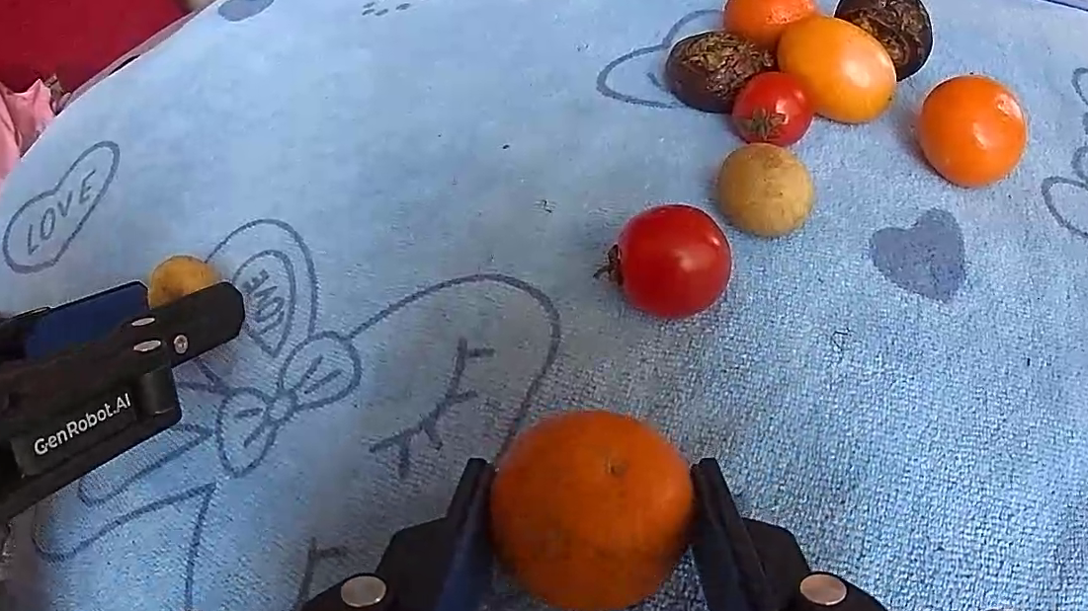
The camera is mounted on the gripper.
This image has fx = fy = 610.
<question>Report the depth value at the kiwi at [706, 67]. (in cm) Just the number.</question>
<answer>19.7</answer>
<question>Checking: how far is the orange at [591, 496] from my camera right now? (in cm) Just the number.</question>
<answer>10.0</answer>
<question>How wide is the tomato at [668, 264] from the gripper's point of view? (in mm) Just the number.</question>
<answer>29</answer>
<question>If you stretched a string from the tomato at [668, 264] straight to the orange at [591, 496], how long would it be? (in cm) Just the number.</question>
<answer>6.5</answer>
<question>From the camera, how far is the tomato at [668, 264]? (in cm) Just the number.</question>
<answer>14.4</answer>
